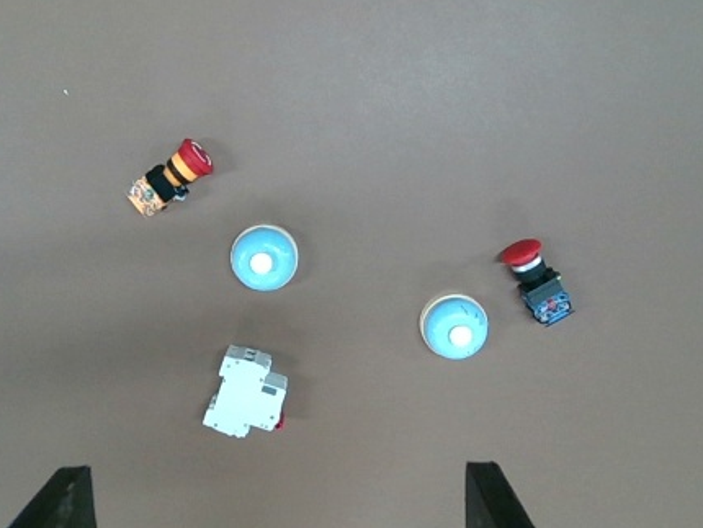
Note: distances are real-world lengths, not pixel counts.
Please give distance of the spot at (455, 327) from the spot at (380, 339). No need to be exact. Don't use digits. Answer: eight centimetres
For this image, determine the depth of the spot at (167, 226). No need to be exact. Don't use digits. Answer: sixty centimetres
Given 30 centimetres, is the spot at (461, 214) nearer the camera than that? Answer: no
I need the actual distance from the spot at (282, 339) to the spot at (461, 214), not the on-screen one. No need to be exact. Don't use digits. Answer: twenty-one centimetres
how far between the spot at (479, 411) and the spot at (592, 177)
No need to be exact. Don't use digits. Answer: twenty-five centimetres
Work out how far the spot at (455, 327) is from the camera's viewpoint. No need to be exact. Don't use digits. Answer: fifty-nine centimetres
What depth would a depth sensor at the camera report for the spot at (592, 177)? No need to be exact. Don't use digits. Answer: sixty-one centimetres
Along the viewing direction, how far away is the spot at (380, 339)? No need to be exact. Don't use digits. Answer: sixty-three centimetres
